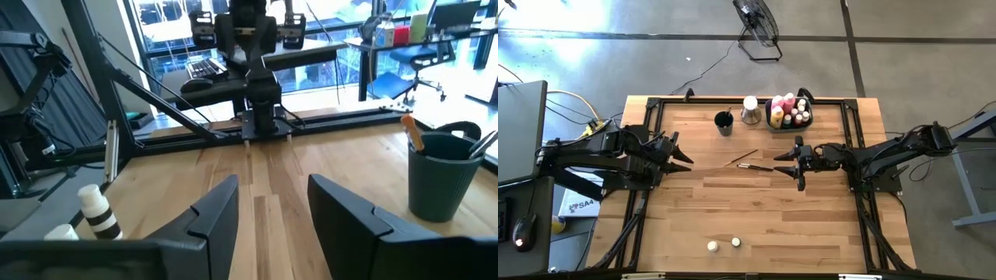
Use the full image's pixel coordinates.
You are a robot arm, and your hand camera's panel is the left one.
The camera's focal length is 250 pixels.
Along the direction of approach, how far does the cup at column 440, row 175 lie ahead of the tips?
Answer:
17.6 centimetres
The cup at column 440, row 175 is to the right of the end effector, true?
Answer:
yes
